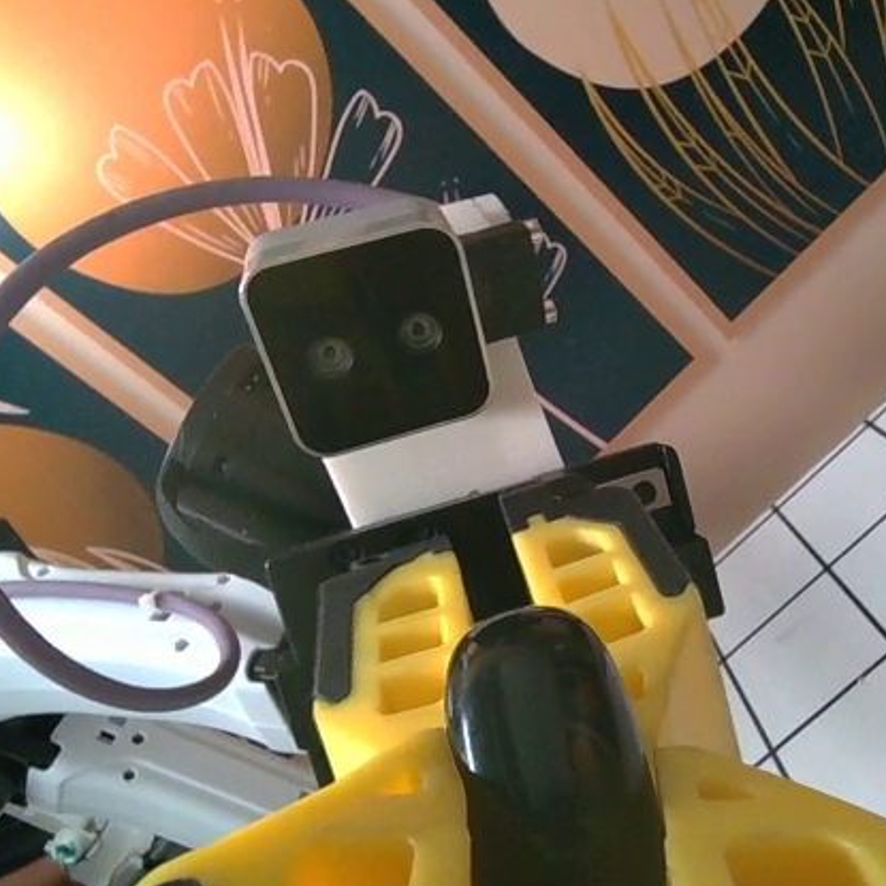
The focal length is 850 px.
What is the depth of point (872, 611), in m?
0.539
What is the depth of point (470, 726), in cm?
8.6
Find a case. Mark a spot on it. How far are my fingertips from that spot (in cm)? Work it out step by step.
Where the fingertips would meet: pixel (573, 791), depth ≈ 9.3 cm
Case: pixel (545, 793), depth ≈ 7.9 cm
Forward = object depth - fingertip depth = 7.9 - 9.3 = -1.4 cm
Right of the fingertips ≈ -0.3 cm
Down from the fingertips ≈ -0.5 cm
Straight-line distance = √(forward² + right² + down²) = √((-1.4)² + (-0.3)² + (-0.5)²) = 1.5 cm
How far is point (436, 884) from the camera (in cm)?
6.7
